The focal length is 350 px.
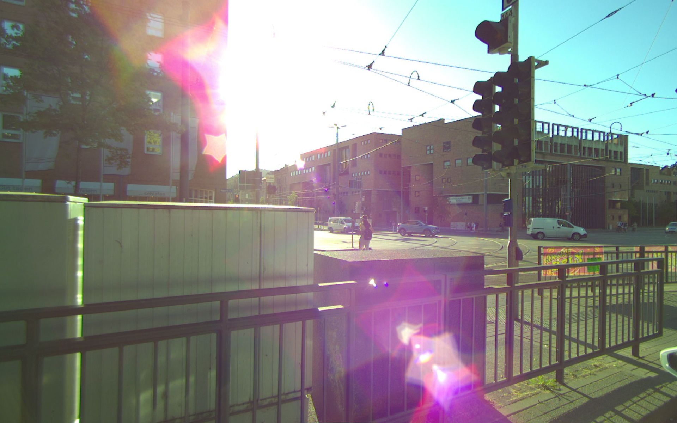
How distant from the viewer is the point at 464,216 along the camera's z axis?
6518cm

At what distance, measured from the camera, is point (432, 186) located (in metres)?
70.8

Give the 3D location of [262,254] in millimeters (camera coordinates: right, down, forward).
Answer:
(-3135, 1545, 13760)

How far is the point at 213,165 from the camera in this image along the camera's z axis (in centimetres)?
2722

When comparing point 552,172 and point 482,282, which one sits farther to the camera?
point 552,172

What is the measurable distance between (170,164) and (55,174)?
794cm

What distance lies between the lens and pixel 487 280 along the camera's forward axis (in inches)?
344

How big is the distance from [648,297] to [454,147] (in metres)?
63.9

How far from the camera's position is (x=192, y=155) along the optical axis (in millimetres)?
22133

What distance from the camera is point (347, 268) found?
1065 centimetres

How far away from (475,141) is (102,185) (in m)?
25.6

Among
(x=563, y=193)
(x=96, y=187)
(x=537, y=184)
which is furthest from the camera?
(x=537, y=184)

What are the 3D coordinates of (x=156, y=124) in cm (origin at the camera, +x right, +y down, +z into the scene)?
(-713, -334, 1343)

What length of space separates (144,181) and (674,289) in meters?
27.8

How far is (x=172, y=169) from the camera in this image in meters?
21.6

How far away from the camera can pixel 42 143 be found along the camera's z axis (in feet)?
60.9

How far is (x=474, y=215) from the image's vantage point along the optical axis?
6373cm

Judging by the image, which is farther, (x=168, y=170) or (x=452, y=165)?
(x=452, y=165)

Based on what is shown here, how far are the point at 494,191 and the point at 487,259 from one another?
5904 cm

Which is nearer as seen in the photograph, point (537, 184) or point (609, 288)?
point (609, 288)

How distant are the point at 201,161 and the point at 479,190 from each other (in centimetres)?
5118

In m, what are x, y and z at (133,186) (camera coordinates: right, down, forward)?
(-14.57, -1.85, 24.34)

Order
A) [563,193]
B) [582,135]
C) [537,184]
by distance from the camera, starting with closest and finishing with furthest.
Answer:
[563,193] → [537,184] → [582,135]
